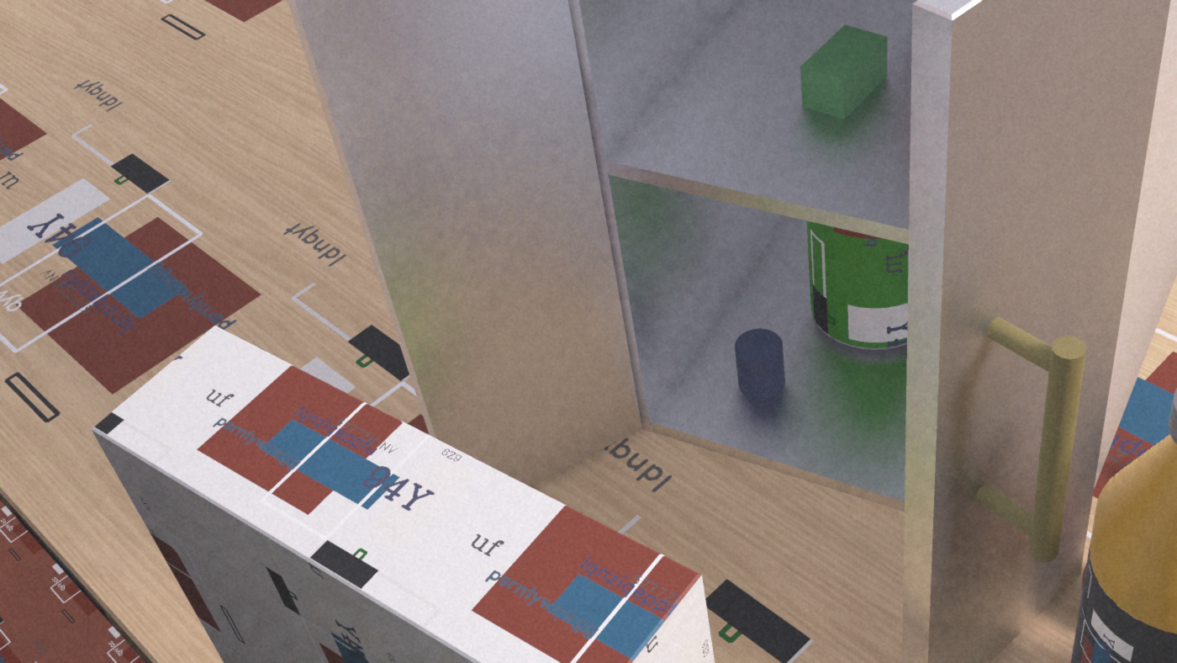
Operator: For the block near (844, 71) and the point at (118, 336), which is farther from the camera?
Robot: The point at (118, 336)
Operator: quick check: the cylinder near (760, 363) or the point at (1145, 586) closer to cam?
Robot: The point at (1145, 586)
Operator: The cylinder near (760, 363) to the block near (844, 71), how far? (in centimetres)
Robot: Roughly 18.2 cm
Operator: Which is the far one, the point at (701, 175) or the point at (1174, 267)?
Robot: The point at (1174, 267)
Operator: Range to the point at (777, 336)? (in centimetres)
Robot: Roughly 78.6 cm
